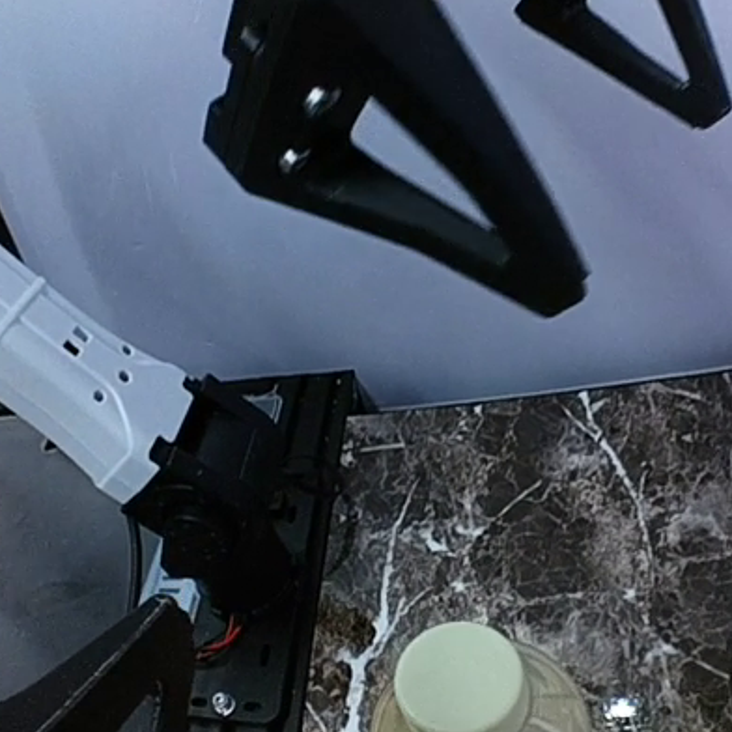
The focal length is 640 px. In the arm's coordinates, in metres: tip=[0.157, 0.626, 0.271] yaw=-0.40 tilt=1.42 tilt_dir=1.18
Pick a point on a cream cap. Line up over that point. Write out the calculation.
Cream cap: pixel (462, 675)
Going straight down, the gripper lands at: (486, 725)
Error right in the picture ~ -0.005 m
Error up in the picture ~ 0.012 m
Picture right, in the arm's axes = (cos(yaw), sin(yaw)) = (cos(-0.40), sin(-0.40)) = (0.921, -0.389)
Picture up, in the arm's axes = (-sin(yaw), cos(yaw)) = (0.389, 0.921)
Move = error right * picture right + error up * picture up = -0.005 * (0.921, -0.389) + 0.012 * (0.389, 0.921) = (0.000, 0.013) m
New position = tip + move = (0.157, 0.626) + (0.000, 0.013) = (0.157, 0.639) m
Distance to move = sqrt(0.000**2 + 0.013**2) = 0.013 m
Already lined up (within 0.02 m)? 0.013 < 0.02, so yes
